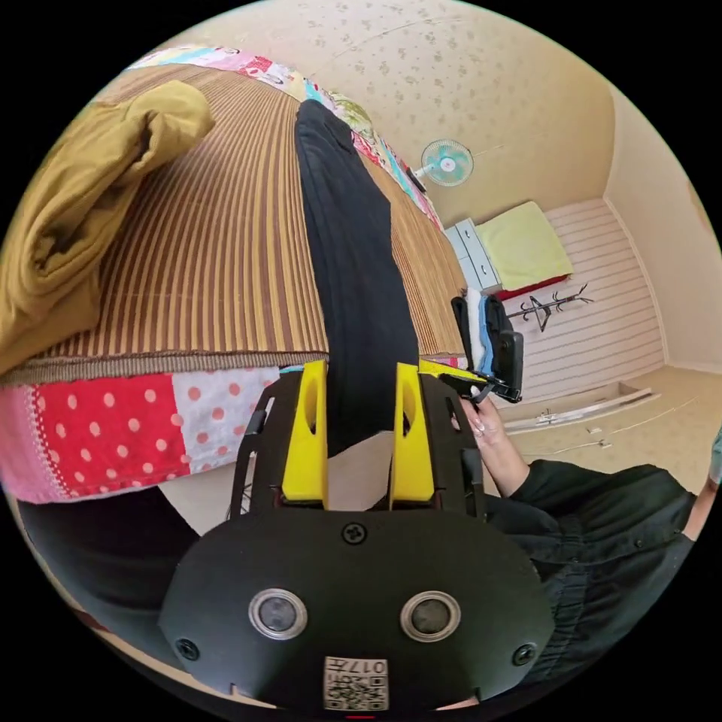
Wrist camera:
Q: i need the depth for point (545, 340)
(a) 5.8 ft
(b) 9.3 ft
A: b
Q: How far back from the lens is point (514, 225)?
(a) 8.0 ft
(b) 5.1 ft
A: a
Q: Could you figure out which of point (534, 296) and point (205, 414) is farther away?
(a) point (534, 296)
(b) point (205, 414)
A: a
Q: From where the camera is, is point (202, 226) the more distant one compared to point (487, 259)?
(a) No
(b) Yes
A: a
Q: How much distance separates the camera from point (465, 204)?
(a) 37.2 ft
(b) 80.8 ft
(c) 17.1 ft
(d) 7.9 ft
A: d
